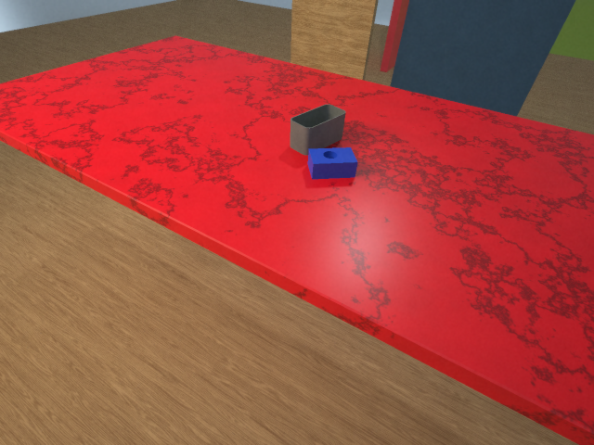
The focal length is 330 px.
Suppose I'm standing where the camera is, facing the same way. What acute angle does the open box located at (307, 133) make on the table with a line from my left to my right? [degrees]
44°
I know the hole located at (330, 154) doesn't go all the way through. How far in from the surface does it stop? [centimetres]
1.0 centimeters
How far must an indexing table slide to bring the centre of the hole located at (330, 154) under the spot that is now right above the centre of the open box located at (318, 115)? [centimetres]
9.6 centimeters
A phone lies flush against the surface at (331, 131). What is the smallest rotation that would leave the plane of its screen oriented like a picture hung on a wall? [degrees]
0°
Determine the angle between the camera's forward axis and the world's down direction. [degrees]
47°
